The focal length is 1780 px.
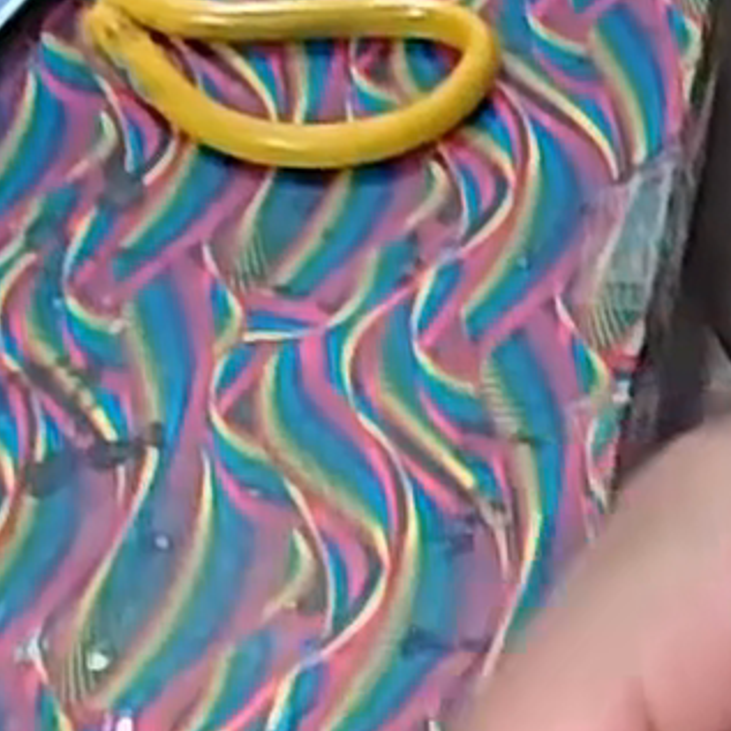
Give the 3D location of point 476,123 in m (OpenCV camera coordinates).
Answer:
(0.026, -0.056, 0.415)

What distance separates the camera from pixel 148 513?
1.195 ft

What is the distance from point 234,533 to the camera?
35.8 centimetres

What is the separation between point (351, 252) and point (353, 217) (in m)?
0.011

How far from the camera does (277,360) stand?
15.09 inches

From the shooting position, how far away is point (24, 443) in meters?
0.377

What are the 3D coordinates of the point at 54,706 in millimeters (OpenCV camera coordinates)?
(-59, 65, 342)

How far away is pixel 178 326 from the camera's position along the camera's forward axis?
0.390 metres

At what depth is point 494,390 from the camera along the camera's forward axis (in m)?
0.370

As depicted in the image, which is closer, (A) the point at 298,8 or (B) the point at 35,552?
(B) the point at 35,552

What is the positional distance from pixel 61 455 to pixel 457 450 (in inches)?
3.28

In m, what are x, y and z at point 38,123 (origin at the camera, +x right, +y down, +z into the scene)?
(-0.078, -0.058, 0.431)

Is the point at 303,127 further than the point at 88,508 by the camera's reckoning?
Yes

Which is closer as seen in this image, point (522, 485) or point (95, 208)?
point (522, 485)

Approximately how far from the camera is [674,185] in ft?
1.308

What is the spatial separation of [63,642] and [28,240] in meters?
0.105

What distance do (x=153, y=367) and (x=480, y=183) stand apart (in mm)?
85

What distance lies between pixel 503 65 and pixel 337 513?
127 millimetres

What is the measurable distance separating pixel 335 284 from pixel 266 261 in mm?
18

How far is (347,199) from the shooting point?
40.6 cm

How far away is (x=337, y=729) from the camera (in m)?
0.330
